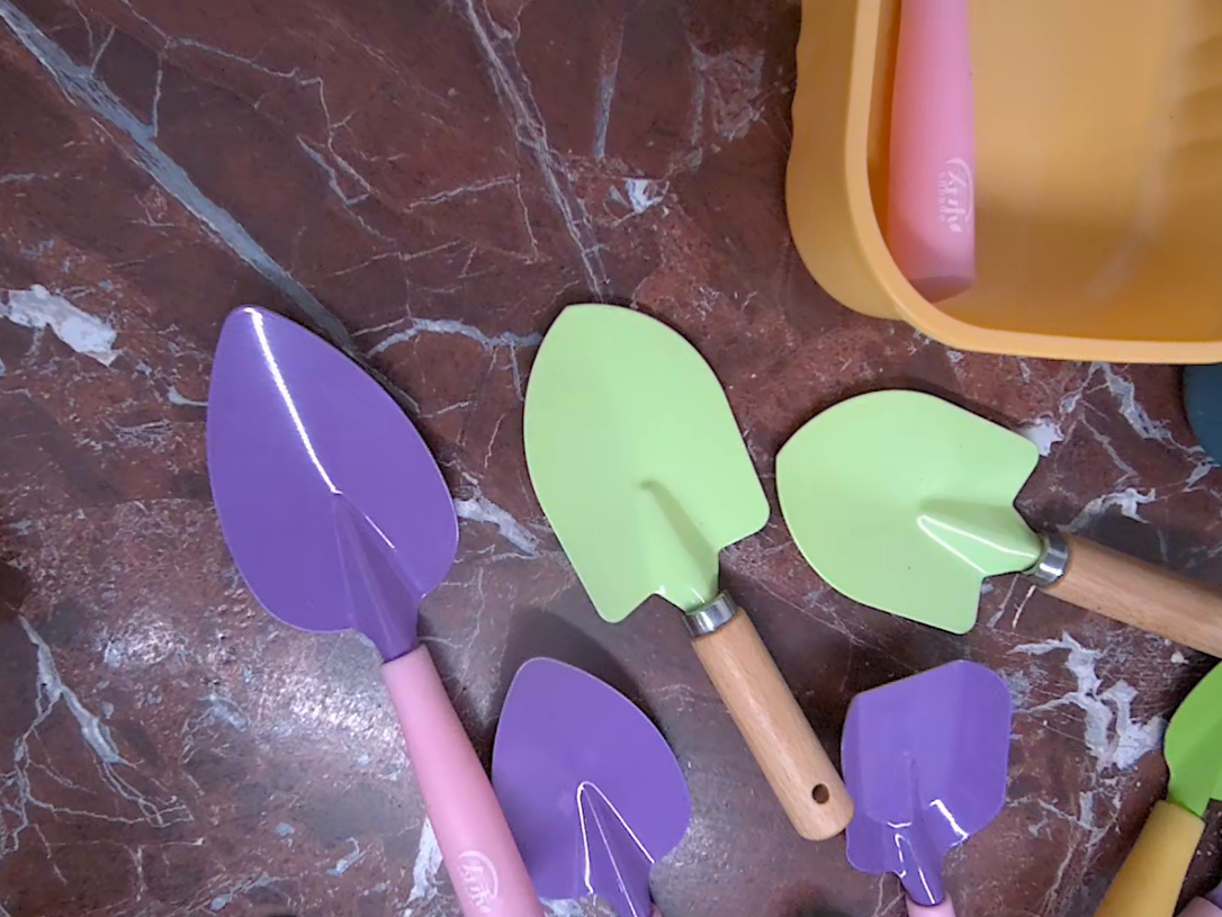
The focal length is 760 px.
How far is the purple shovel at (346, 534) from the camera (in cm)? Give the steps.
Physical size ≈ 19.2 cm
Endpoints: (229, 317), (526, 867)
Apparent size = √((526 − 229)² + (867 − 317)²) = 625 px
Depth = focal length × physical size / apparent size = 760 × 19.2 / 625 = 23.3 cm
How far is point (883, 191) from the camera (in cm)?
25.7
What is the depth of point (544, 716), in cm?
26.4
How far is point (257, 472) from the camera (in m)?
0.236
